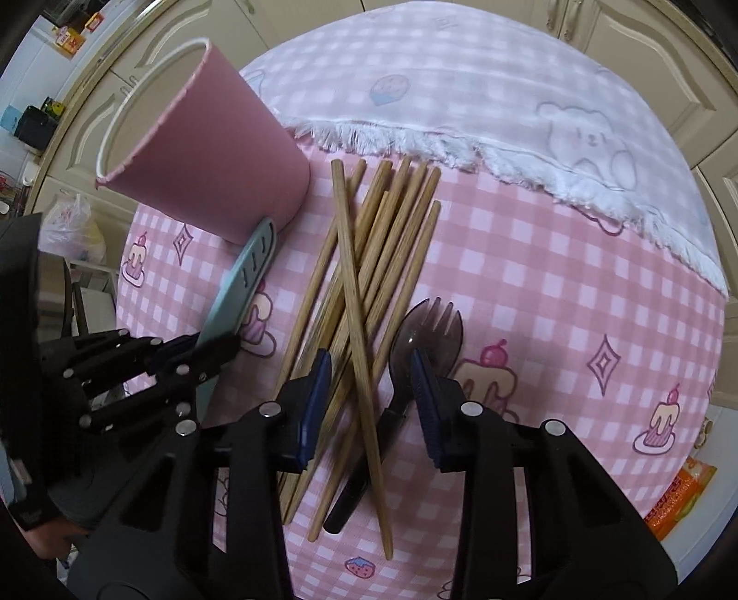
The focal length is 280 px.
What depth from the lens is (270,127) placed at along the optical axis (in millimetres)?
122

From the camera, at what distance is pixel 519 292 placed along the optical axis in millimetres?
136

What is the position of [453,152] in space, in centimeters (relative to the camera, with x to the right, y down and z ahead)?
(4.8, -7.7, 14.9)

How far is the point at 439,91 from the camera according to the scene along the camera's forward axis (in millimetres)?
159

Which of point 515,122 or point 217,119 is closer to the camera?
point 217,119

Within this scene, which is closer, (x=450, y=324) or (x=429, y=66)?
(x=450, y=324)

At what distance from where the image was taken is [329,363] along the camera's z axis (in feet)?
0.38

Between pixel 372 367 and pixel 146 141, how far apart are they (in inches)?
5.76

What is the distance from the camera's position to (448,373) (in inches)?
5.33

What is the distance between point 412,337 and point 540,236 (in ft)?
0.30

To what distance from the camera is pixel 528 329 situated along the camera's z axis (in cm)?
13.2

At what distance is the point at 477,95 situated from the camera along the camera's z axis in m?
0.15

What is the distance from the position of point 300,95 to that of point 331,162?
8.1 centimetres

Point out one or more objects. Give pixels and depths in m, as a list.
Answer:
- brown bamboo chopsticks (365, 296): 0.151 m

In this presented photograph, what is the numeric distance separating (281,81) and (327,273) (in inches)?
7.09

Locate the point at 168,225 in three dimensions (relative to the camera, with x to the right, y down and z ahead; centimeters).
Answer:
(-17.7, -5.1, 19.8)

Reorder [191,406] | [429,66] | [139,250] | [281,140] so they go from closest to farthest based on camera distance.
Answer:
[191,406] < [281,140] < [429,66] < [139,250]

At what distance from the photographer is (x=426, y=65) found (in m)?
0.16
